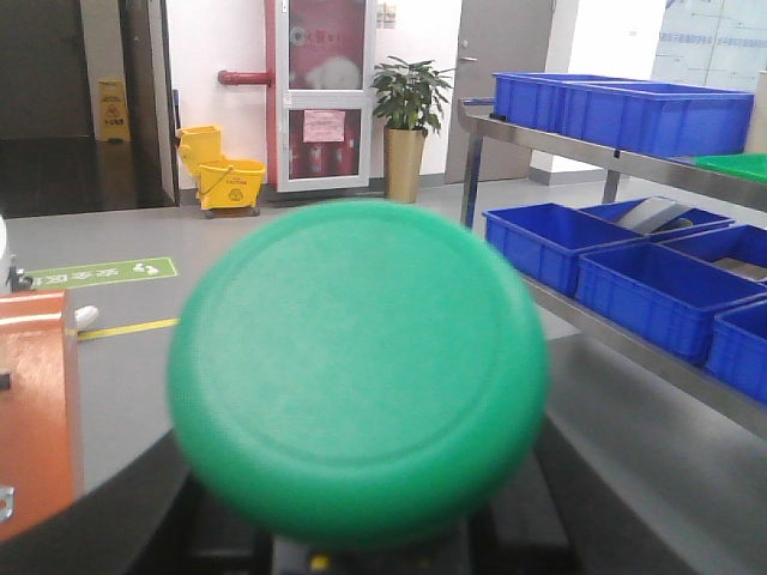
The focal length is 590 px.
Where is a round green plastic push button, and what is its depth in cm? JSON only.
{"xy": [357, 365], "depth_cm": 7.4}
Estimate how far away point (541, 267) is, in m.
2.010
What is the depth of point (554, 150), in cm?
182.3
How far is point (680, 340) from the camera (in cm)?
156.2
